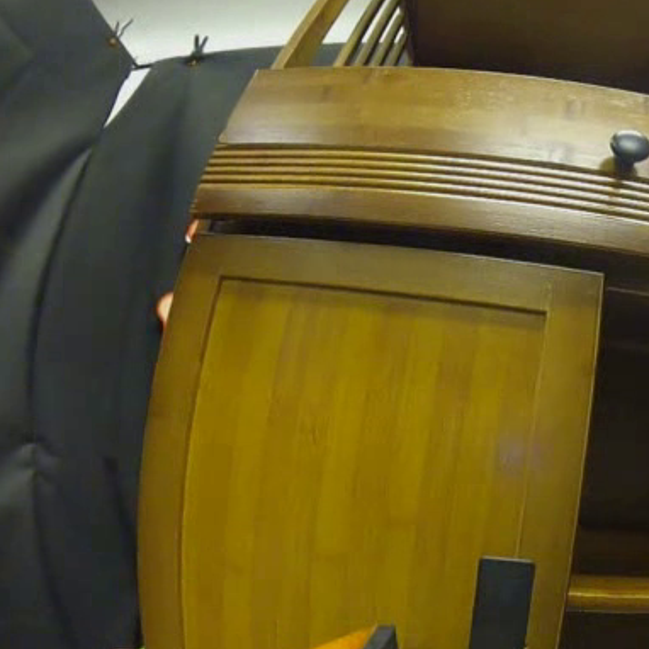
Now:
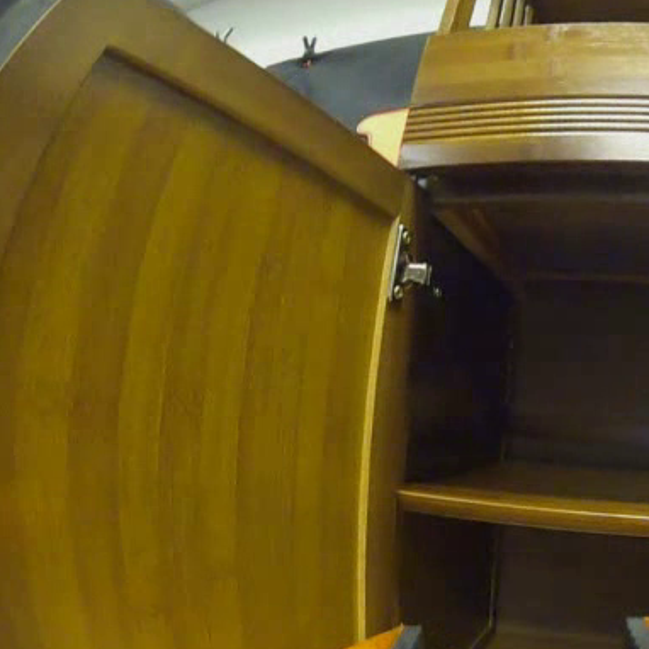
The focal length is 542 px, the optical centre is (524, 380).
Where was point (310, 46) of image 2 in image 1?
[199, 45]
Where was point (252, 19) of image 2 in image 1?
[159, 8]
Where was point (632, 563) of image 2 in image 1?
hidden
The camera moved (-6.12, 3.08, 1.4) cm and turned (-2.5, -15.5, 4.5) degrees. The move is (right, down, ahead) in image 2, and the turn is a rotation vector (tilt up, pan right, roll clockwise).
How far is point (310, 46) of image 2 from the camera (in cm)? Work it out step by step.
Same point in image 1: (199, 45)
Lens distortion: too large to triangulate
Depth by eye ≈ 103.4 cm
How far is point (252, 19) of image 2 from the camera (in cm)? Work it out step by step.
Same point in image 1: (159, 8)
Lens distortion: too large to triangulate
Depth by eye ≈ 106.9 cm
